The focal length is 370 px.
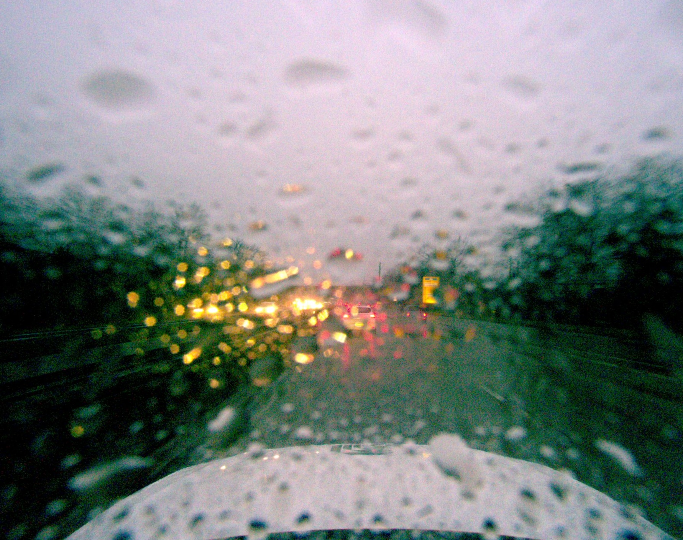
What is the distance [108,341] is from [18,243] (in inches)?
968

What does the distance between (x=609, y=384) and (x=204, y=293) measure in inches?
2022

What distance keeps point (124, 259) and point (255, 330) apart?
90.3 feet

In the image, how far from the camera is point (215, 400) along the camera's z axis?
5707 millimetres

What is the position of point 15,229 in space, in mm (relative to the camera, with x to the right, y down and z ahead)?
(-18826, -2234, 22614)

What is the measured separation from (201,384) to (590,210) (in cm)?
2935

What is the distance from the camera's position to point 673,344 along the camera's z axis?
13.2 meters

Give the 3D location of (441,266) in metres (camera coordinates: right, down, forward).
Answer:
(16.14, -0.36, 59.40)

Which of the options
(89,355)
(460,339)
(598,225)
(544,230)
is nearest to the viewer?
(89,355)

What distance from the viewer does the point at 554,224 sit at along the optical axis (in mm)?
28181

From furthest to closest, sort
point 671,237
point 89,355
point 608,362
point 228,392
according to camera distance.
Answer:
point 671,237
point 608,362
point 228,392
point 89,355

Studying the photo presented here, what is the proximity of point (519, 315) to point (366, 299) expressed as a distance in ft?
80.3

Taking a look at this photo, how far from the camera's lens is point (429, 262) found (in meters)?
59.8

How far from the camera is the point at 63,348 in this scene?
3.86 meters

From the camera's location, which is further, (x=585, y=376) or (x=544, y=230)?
(x=544, y=230)

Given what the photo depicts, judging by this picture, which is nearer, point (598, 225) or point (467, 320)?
point (598, 225)

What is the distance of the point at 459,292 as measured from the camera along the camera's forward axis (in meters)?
58.5

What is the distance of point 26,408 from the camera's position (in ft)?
10.3

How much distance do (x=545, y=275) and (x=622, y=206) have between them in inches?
342

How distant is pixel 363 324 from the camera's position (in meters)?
17.8

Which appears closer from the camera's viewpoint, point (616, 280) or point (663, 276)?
point (663, 276)

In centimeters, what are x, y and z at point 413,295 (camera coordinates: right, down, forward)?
(1179, 420, 6009)

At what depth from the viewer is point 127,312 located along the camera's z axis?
105ft
